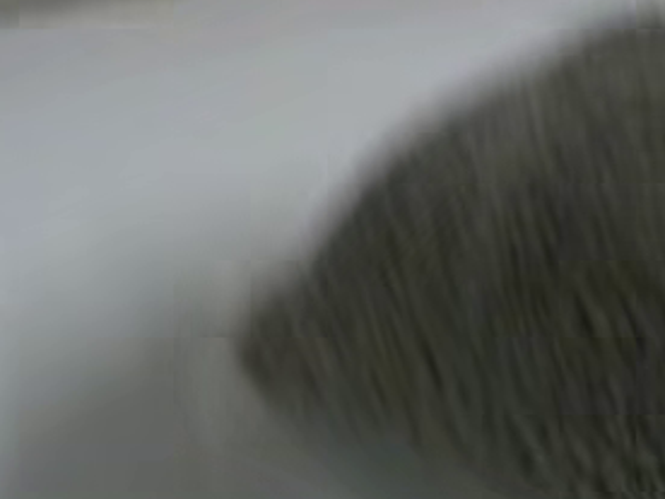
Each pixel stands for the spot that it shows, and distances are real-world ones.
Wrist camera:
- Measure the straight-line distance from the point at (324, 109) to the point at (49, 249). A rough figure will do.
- roughly 132 mm
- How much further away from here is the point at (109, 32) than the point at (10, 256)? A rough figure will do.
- roughly 175 mm
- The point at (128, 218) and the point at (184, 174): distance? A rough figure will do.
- roughly 32 mm
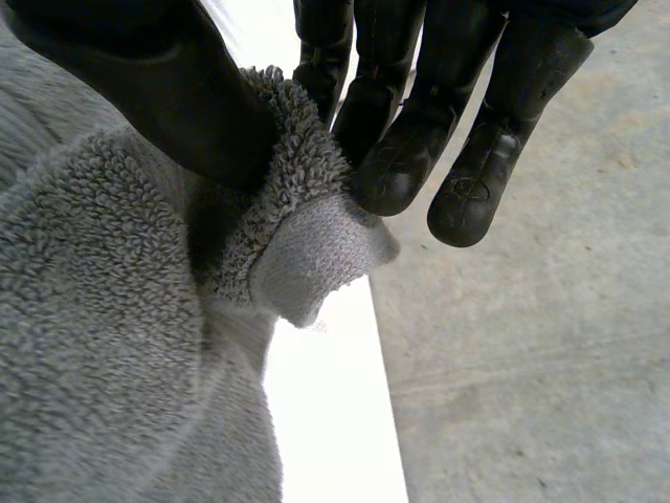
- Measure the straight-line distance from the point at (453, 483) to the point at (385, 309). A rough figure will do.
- roughly 252 mm
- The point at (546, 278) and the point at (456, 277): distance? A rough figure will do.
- roughly 123 mm
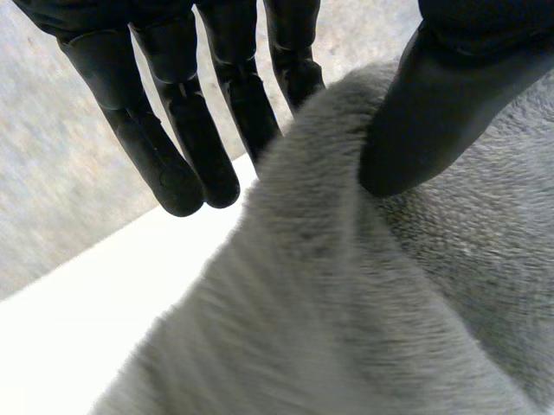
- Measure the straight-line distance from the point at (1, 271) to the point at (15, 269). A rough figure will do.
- roughly 17 mm
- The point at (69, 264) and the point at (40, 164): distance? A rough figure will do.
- roughly 172 mm
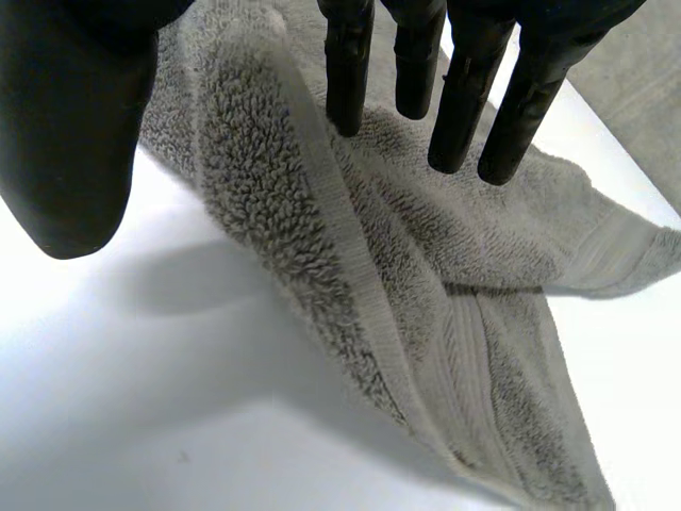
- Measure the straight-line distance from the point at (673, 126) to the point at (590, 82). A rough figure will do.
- roughly 128 mm
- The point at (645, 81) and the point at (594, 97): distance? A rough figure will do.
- roughly 63 mm
